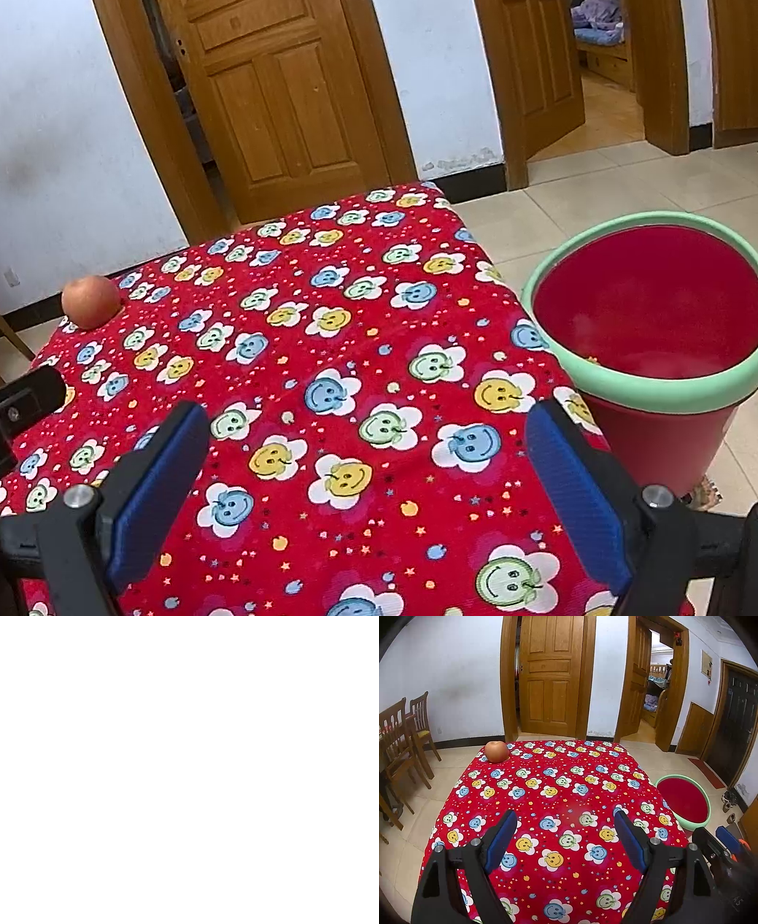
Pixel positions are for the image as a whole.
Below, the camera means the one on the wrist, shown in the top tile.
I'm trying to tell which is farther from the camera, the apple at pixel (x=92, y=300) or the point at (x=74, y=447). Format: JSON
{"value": "apple at pixel (x=92, y=300)"}
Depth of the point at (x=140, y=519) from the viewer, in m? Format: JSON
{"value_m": 0.070}
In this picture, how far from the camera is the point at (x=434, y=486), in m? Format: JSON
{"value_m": 0.225}
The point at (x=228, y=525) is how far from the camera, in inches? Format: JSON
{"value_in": 9.0}
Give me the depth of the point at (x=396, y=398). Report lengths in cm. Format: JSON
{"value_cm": 28.4}
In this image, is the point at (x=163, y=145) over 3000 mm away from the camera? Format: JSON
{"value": false}
